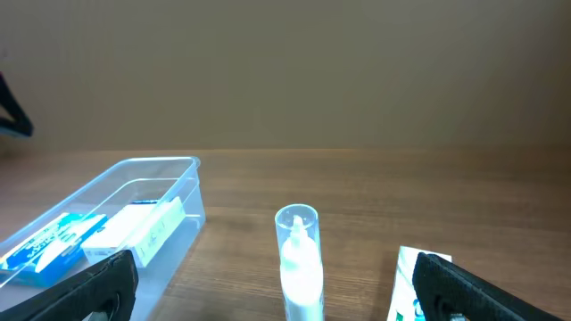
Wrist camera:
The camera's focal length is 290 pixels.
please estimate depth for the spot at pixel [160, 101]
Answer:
65.4 centimeters.
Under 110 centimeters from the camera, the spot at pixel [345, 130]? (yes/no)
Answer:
Yes.
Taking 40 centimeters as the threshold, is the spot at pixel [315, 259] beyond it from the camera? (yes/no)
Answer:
No.
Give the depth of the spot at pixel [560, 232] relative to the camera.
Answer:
33.5 centimeters.
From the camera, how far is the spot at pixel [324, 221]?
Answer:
40.0 centimeters.
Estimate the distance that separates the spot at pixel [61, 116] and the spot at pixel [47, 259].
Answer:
54.8 centimeters.
